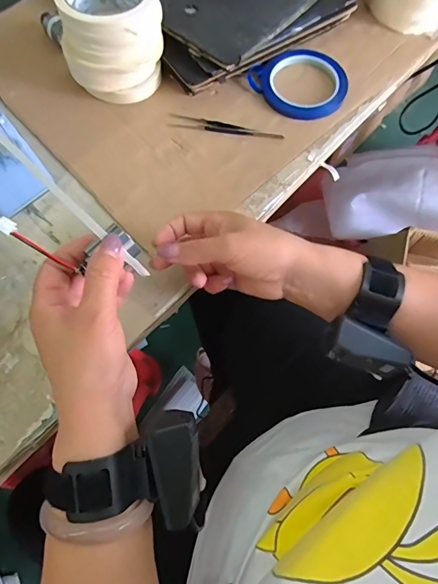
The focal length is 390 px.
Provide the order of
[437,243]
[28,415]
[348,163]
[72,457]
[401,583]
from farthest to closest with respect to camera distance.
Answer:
[348,163], [437,243], [28,415], [72,457], [401,583]

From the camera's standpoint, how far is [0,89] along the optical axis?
0.465 meters

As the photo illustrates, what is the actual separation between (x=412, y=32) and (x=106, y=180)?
43.2 centimetres

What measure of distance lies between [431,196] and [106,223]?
791mm

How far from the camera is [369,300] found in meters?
0.314

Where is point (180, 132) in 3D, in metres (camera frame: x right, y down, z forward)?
(-0.044, -0.182, 0.447)

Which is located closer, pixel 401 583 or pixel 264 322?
pixel 401 583

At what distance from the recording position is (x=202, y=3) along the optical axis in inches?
17.85

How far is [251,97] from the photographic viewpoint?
46.9cm

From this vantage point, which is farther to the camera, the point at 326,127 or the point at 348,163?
the point at 348,163

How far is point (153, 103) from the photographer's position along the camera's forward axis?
462 mm

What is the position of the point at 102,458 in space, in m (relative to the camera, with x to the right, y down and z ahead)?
(-0.071, 0.101, 0.239)

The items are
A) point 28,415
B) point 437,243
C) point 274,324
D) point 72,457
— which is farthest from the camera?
point 437,243

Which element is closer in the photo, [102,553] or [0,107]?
[102,553]

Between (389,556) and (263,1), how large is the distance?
535 mm

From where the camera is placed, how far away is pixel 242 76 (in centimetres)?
47.4

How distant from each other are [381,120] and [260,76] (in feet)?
3.399

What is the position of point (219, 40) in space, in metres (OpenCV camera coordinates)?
(0.000, -0.278, 0.434)

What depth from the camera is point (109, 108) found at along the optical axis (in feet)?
1.505

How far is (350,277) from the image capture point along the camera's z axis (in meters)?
0.312

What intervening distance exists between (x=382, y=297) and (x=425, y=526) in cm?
16.1

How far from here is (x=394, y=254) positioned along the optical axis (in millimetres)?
923

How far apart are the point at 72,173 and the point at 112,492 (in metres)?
0.332
